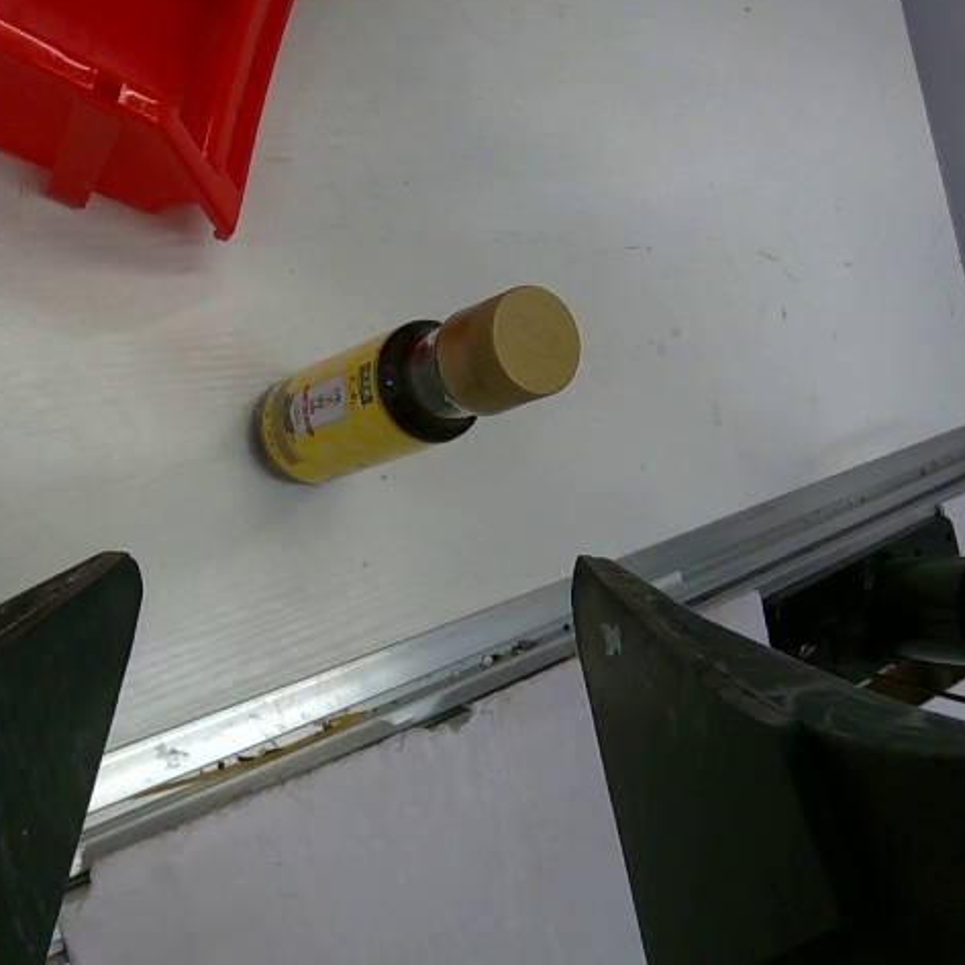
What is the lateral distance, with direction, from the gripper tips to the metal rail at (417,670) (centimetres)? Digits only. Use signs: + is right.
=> 2.1
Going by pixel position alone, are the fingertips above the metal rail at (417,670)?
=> yes
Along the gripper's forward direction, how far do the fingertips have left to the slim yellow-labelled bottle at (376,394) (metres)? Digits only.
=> 0.085
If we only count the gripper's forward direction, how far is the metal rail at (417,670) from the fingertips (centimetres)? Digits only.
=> 7.5
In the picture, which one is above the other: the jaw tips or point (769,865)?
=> the jaw tips
